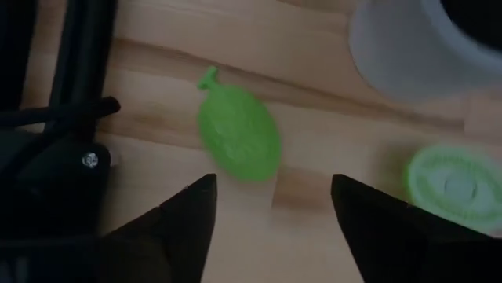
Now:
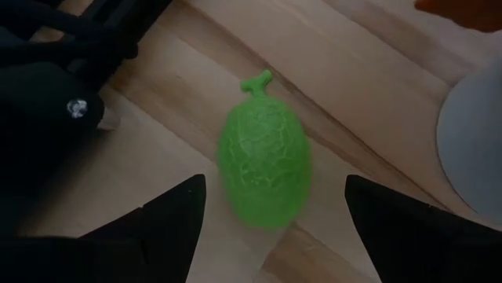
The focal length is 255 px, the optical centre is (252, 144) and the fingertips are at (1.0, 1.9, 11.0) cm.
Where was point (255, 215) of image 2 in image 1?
[250, 172]
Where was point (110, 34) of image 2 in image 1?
[85, 107]
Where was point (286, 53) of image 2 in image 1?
[219, 45]
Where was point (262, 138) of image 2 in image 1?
[231, 119]
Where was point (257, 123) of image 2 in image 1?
[223, 110]
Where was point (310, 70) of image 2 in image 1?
[242, 51]
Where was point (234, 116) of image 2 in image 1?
[203, 112]
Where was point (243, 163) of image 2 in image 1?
[225, 144]
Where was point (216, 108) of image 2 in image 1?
[190, 112]
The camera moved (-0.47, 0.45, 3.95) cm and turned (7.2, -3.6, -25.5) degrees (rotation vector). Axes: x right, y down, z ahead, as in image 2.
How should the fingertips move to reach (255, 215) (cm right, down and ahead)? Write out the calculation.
In image 1: (250, 172)
Lens distortion: small, but there's too little parallax to triangulate reliably
Depth ≈ 11.6 cm
Right of the camera = (x - centre x) · depth / focal length = (255 - 252) · 11.6 / 255 = 0.1 cm
Down from the camera = (y - centre y) · depth / focal length = (215 - 144) · 11.6 / 255 = 3.2 cm
From the fingertips = (right, down, depth) - fingertips = (0.1, 3.2, 11.6) - (1.0, 1.9, 11.0) = (-0.9, 1.3, 0.6) cm
Between the fingers? maybe
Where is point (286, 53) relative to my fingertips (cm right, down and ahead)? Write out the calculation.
In image 1: (219, 45)
Lens distortion: small
Without the rotation = (219, 45) rotated by (-7.2, 3.6, 25.5) degrees = (273, 79)
Disparity in y = 79 - 53 = 26 px
Pixels from centre = 79 - 144 = -65 px
Depth = (focal length · move down - pixels from centre · move ahead) / disparity = (255 · 0.45 - (-65) · 3.95) / 26 = (114.75 - (-256.75)) / 26 = 371.5 / 26 = 14.3 cm
Right of the camera = (x - centre x) · depth / focal length = (286 - 252) · 14.3 / 255 = 1.9 cm
Down from the camera = (y - centre y) · depth / focal length = (53 - 144) · 14.3 / 255 = -5.1 cm
From the fingertips = (right, down, depth) - fingertips = (1.9, -5.1, 14.3) - (1.0, 1.9, 11.0) = (0.9, -7.0, 3.3) cm
Between the fingers? no
